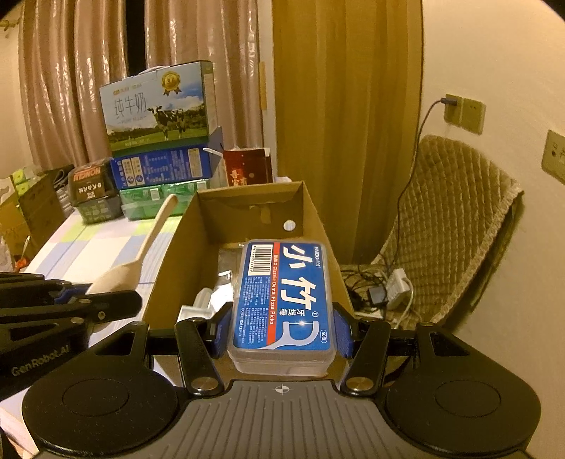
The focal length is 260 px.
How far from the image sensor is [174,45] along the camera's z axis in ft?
3.44

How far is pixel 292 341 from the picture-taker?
0.11 meters

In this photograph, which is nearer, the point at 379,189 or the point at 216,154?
the point at 216,154

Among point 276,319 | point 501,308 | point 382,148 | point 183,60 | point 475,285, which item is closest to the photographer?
point 276,319

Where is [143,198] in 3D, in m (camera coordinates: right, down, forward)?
(-0.329, -0.116, 0.586)

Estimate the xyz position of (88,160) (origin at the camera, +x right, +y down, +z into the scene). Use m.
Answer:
(-1.182, -0.534, 1.295)

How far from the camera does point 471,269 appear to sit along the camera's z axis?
1.585 feet

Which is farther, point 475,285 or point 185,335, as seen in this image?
point 475,285

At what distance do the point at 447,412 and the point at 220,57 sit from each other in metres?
1.53

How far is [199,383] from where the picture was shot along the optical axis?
0.188 ft

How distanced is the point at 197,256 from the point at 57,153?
67.26 inches

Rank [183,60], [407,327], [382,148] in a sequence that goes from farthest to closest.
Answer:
1. [183,60]
2. [382,148]
3. [407,327]

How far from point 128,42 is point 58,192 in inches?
36.97

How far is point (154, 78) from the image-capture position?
432 mm

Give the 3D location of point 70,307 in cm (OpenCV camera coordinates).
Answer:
(-10.2, 3.0, 10.0)

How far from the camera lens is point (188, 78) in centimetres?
44.0

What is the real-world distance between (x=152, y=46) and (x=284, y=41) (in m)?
1.00

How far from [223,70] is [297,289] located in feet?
4.71

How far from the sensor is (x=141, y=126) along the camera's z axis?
491 millimetres

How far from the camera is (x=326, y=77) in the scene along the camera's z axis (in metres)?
0.63

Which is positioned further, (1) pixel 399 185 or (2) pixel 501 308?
(1) pixel 399 185

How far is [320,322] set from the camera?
12.0cm

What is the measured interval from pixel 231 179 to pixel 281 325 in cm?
50.4
